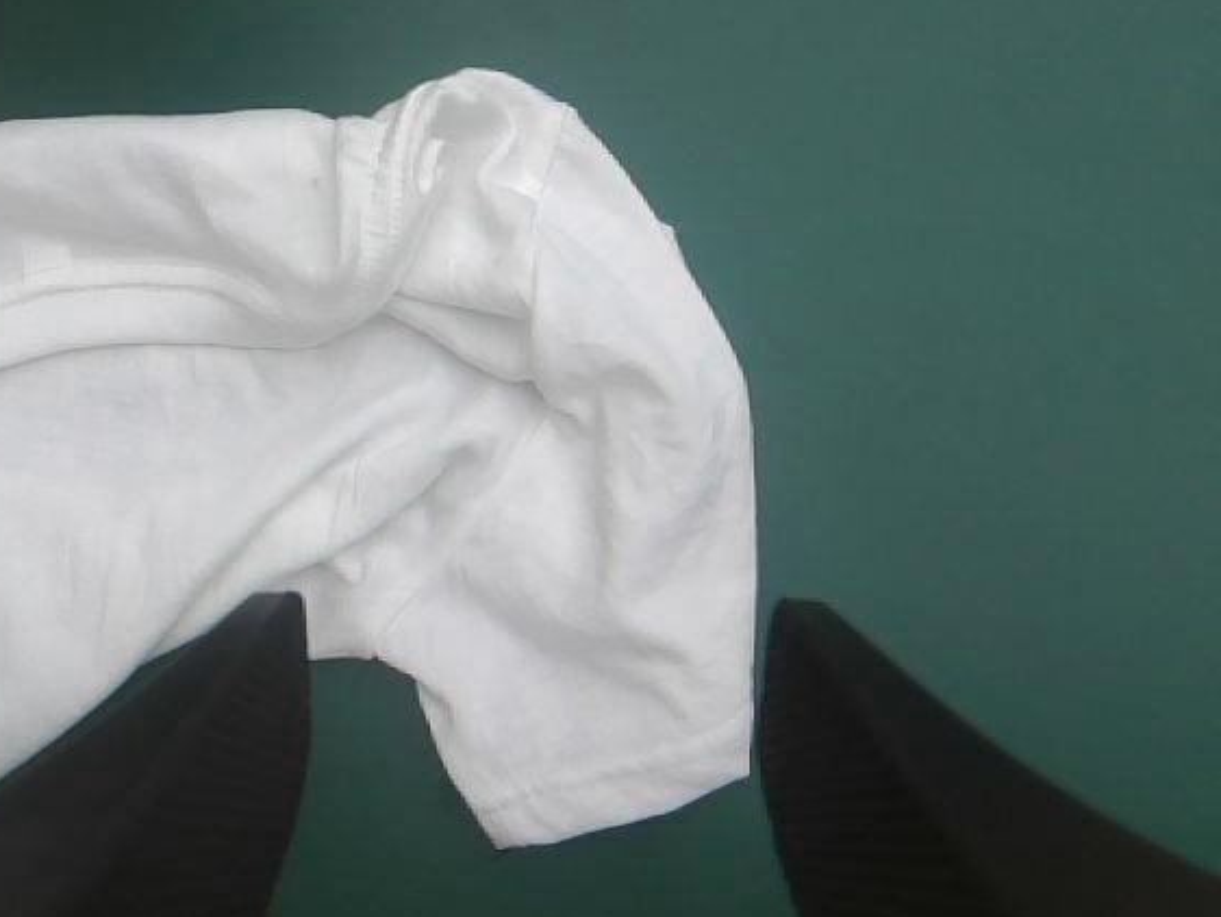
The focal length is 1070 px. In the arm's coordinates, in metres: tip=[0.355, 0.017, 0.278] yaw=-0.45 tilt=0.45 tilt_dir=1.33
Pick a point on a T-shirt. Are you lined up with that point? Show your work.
T-shirt: pixel (398, 366)
Going straight down, the gripper lands at: (585, 550)
Gap right in the image ≈ -0.057 m
Gap up in the image ≈ 0.053 m
Image right, in the arm's axes = (cos(yaw), sin(yaw)) = (cos(-0.45), sin(-0.45)) = (0.900, -0.435)
Image up, in the arm's axes = (-sin(yaw), cos(yaw)) = (0.435, 0.900)
Move = gap right × image right + gap up × image up = -0.057 × (0.900, -0.435) + 0.053 × (0.435, 0.900) = (-0.028, 0.072) m
Goal = tip + move = (0.355, 0.017) + (-0.028, 0.072) = (0.327, 0.089) m
Distance to move = √((-0.028)² + 0.072²) = 0.077 m
Lined up (within 0.02 m)? 0.077 ≥ 0.02, so no
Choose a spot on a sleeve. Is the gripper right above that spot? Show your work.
Sleeve: pixel (572, 635)
Going straight down, the gripper lands at: (585, 550)
Gap right in the image ≈ -0.004 m
Gap up in the image ≈ -0.024 m
Image right, in the arm's axes = (cos(yaw), sin(yaw)) = (cos(-0.45), sin(-0.45)) = (0.900, -0.435)
Image up, in the arm's axes = (-sin(yaw), cos(yaw)) = (0.435, 0.900)
Move = gap right × image right + gap up × image up = -0.004 × (0.900, -0.435) + (-0.024) × (0.435, 0.900) = (-0.014, -0.020) m
Goal = tip + move = (0.355, 0.017) + (-0.014, -0.020) = (0.341, -0.003) m
Distance to move = √((-0.014)² + (-0.020)²) = 0.024 m
Lined up (within 0.02 m)? 0.024 ≥ 0.02, so no
